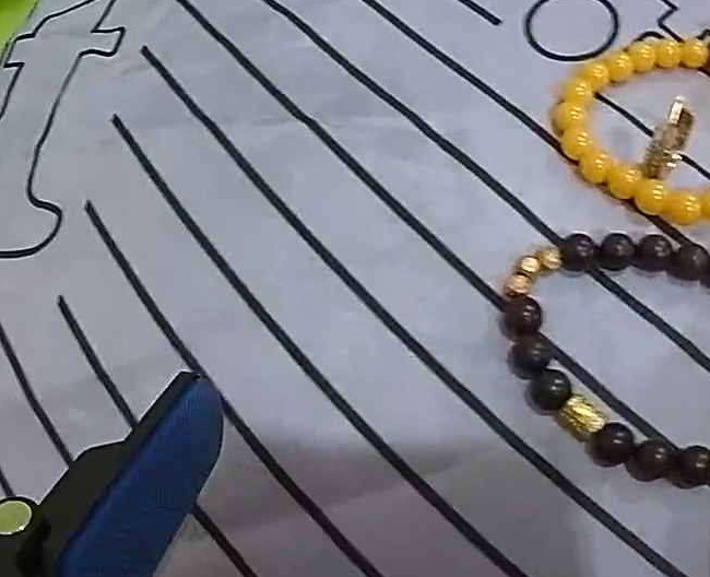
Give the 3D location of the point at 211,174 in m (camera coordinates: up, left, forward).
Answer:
(0.026, 0.035, 0.157)

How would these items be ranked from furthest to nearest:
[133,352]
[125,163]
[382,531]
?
[125,163], [133,352], [382,531]

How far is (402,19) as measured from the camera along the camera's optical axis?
0.168 meters

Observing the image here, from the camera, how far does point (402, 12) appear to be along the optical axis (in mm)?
169

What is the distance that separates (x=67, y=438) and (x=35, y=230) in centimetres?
5.5

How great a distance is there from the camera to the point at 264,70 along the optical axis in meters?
0.169

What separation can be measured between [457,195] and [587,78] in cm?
4.4

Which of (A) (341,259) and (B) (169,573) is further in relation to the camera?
(A) (341,259)

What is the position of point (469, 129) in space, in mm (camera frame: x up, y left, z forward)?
(37, -26, 150)

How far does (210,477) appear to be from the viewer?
0.129 meters

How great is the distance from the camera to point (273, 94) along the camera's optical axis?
6.47 inches

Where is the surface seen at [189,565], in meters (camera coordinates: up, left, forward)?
(-0.055, 0.034, 0.122)

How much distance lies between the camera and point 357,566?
11.8cm

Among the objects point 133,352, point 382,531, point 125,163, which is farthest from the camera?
point 125,163

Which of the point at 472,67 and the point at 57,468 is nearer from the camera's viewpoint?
the point at 57,468

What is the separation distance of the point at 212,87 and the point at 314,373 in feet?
0.268

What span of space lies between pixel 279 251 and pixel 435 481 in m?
0.059

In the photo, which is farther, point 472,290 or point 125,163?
point 125,163

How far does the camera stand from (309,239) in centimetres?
14.6

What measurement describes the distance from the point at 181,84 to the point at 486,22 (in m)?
0.083

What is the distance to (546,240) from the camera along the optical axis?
136mm

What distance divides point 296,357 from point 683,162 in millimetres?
95

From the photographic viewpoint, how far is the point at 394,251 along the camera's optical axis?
14.1 centimetres
